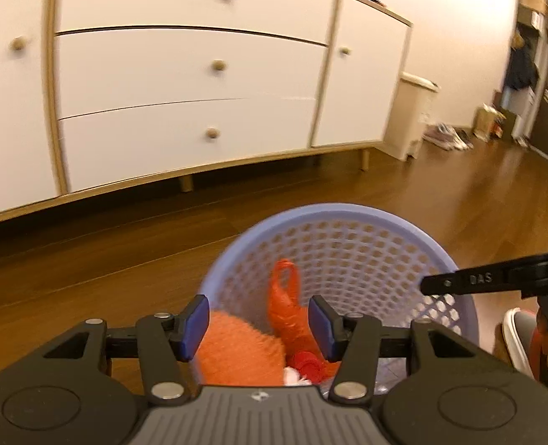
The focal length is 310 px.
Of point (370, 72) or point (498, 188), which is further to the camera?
point (498, 188)

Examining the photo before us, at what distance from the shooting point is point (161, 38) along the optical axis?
43.8 cm

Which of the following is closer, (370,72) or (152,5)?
(152,5)

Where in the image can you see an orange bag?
(289, 316)

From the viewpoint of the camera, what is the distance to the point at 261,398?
0.190 feet

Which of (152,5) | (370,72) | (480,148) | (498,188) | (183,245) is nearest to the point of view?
(152,5)

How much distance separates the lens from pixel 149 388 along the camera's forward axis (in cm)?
5.8

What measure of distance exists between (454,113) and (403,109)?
1226 mm

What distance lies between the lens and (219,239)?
2.143 feet

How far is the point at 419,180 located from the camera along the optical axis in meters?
1.14

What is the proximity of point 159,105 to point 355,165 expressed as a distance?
81.8cm

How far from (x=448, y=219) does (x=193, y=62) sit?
2.826 feet

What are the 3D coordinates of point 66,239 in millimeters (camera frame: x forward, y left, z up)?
(563, 445, -34)

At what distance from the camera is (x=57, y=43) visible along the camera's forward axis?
332 millimetres

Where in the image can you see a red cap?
(307, 364)

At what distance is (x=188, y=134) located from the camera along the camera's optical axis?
1.911ft

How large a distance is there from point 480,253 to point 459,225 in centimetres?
14.6

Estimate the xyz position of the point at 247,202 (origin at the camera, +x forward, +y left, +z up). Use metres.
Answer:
(0.798, 0.069, 0.053)

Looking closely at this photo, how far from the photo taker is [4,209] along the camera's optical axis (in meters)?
0.40
